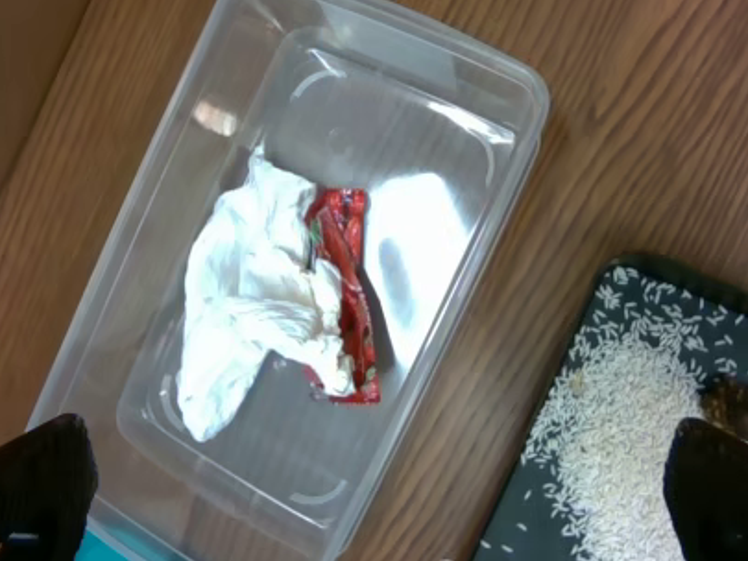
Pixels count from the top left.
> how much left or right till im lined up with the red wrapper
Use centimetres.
2.9 to the left
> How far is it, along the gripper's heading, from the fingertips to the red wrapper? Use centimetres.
28.5
